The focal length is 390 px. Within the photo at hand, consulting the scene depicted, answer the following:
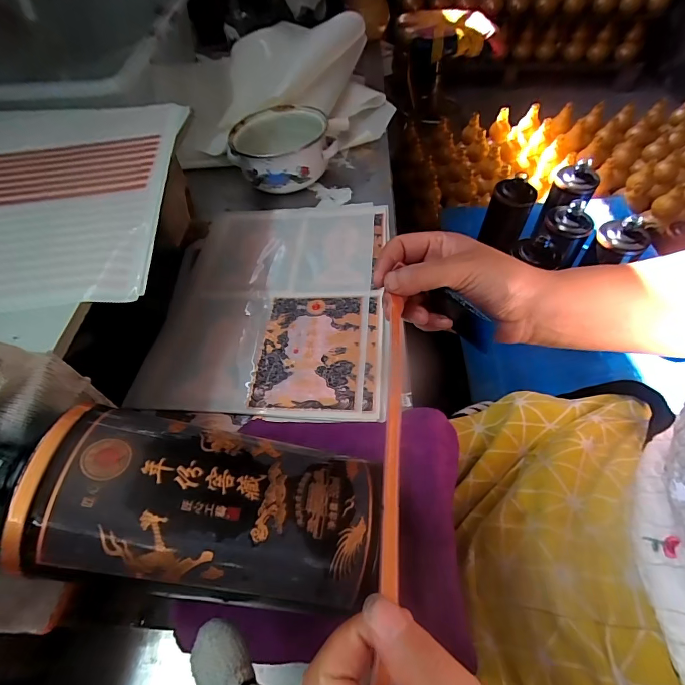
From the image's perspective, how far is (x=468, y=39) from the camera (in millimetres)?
1476

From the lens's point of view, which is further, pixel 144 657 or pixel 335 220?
pixel 335 220

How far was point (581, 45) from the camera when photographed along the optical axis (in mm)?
1816

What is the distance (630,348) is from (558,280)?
0.09 m

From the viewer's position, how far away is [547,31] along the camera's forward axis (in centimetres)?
187.3

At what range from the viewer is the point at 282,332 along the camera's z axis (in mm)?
400

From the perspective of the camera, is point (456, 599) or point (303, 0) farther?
point (303, 0)

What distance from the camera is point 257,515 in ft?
0.58

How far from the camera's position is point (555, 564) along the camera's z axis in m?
0.27

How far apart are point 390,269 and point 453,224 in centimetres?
84.4

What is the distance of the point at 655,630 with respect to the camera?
219 mm

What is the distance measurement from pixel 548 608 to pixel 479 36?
185.6 cm

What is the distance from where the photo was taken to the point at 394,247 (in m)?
0.30

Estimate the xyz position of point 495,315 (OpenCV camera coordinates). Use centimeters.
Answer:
(11.2, -2.0, 28.8)

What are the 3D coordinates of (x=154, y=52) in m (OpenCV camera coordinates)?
(-0.270, -0.417, 0.568)

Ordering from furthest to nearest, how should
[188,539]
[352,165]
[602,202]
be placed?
1. [602,202]
2. [352,165]
3. [188,539]

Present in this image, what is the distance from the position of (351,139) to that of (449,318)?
1.423 feet

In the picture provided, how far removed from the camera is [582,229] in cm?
67.5

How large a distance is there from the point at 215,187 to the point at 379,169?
0.24 metres

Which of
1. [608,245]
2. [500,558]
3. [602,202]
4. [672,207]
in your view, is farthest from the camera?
[672,207]

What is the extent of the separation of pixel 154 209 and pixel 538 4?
89.41 inches

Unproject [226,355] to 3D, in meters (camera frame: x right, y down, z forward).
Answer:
(-0.112, 0.013, 0.383)
